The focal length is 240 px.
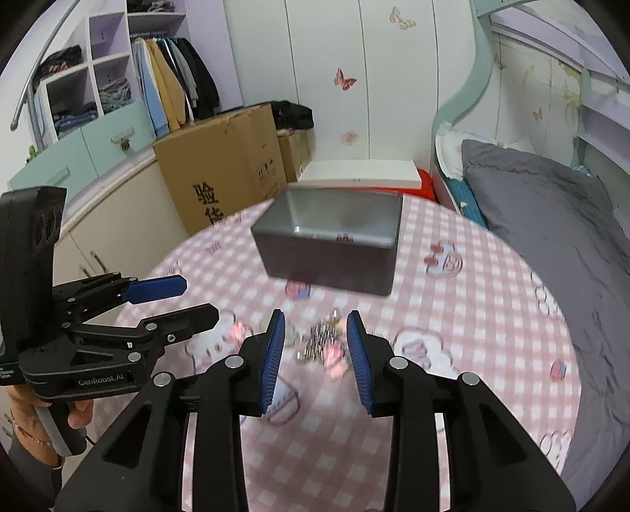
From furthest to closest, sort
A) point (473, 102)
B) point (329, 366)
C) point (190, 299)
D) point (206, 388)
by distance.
1. point (473, 102)
2. point (190, 299)
3. point (329, 366)
4. point (206, 388)

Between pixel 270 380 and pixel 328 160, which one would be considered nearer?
pixel 270 380

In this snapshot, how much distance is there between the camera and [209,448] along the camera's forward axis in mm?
41

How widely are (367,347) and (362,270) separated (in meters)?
0.13

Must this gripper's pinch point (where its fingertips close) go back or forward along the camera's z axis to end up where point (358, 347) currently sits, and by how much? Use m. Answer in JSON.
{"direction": "back", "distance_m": 0.034}

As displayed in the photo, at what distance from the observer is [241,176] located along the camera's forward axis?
80.2 centimetres

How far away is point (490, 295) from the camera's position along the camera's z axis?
8.22 inches

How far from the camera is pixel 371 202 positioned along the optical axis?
26.8cm

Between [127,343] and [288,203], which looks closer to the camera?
[127,343]

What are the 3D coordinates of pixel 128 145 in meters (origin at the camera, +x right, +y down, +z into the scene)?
(-0.788, -0.475, 0.727)

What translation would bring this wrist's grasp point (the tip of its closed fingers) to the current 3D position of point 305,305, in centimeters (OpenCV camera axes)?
(-1.0, 1.1, 11.1)

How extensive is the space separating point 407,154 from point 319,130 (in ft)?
1.75

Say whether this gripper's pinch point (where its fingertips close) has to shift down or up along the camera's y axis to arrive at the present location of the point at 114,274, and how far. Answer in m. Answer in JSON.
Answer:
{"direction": "up", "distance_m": 0.021}

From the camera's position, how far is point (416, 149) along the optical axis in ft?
4.05

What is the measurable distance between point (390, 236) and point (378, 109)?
1177 mm

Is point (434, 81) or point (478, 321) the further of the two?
point (434, 81)

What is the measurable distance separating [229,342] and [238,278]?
3.40 inches

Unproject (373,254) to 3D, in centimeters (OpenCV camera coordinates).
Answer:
(5.0, -0.2, 20.0)

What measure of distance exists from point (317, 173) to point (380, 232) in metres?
1.04

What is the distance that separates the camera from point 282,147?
42.39 inches

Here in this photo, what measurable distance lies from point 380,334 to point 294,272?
0.351 ft

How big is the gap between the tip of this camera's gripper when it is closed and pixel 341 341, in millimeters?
87

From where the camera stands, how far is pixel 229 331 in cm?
22.5

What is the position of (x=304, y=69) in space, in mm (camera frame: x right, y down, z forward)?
(-52, -1026, 1044)

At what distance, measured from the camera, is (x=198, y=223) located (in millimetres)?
1016

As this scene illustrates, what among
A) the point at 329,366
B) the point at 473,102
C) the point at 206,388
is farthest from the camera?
the point at 473,102

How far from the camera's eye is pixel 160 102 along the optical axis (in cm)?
78.0
